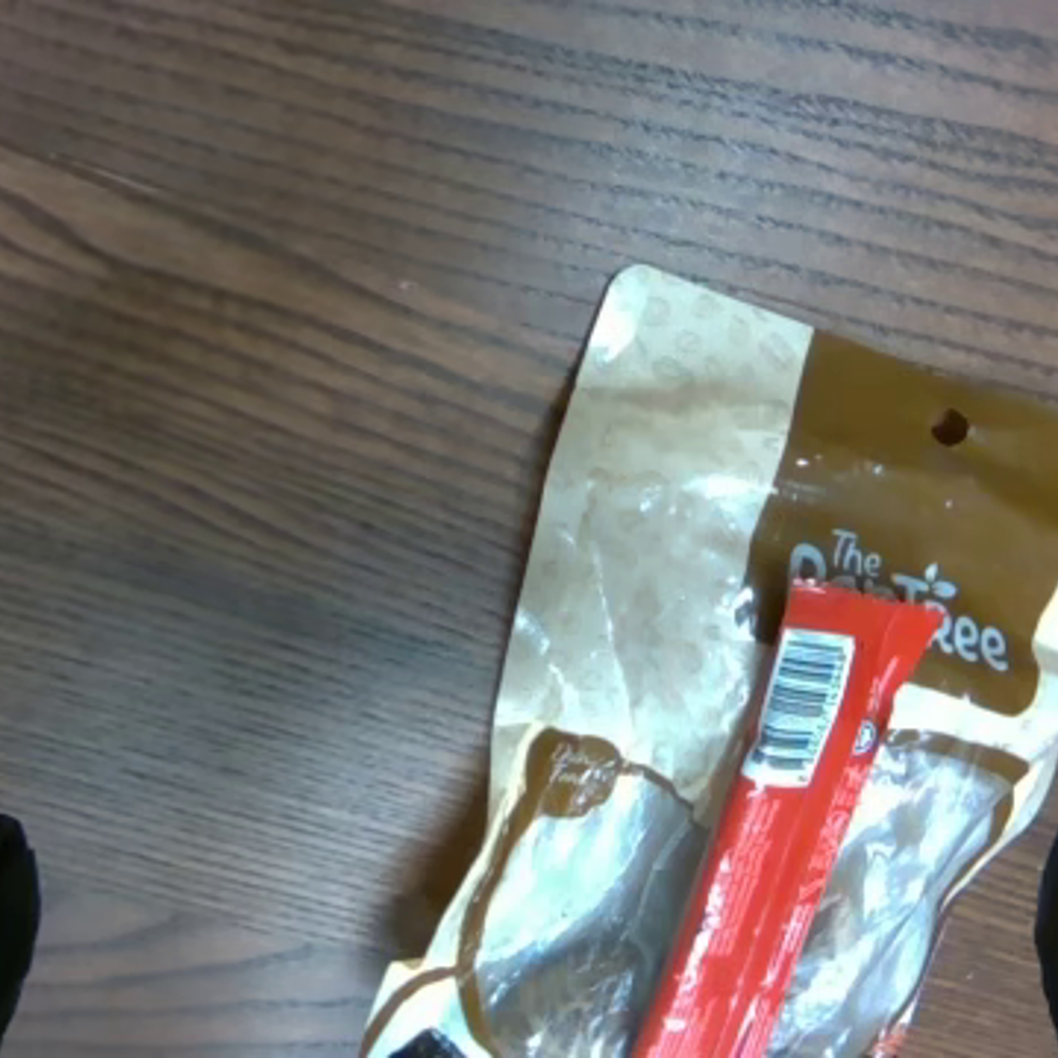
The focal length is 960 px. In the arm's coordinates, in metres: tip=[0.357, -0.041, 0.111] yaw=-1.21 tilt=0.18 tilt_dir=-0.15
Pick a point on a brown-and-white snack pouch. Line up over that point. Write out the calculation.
Brown-and-white snack pouch: at (771, 456)
Where the gripper would land: (474, 523)
Error right in the picture ≈ 0.062 m
Error up in the picture ≈ 0.017 m
Picture right, in the arm's axes = (cos(yaw), sin(yaw)) = (cos(-1.21), sin(-1.21)) = (0.353, -0.936)
Picture up, in the arm's axes = (-sin(yaw), cos(yaw)) = (0.936, 0.353)
Move = error right × picture right + error up × picture up = 0.062 × (0.353, -0.936) + 0.017 × (0.936, 0.353) = (0.038, -0.052) m
Target = tip + move = (0.357, -0.041) + (0.038, -0.052) = (0.395, -0.093) m
Distance to move = √(0.038² + (-0.052)²) = 0.064 m
Lined up before the move (within 0.02 m)? 0.064 ≥ 0.02, so no
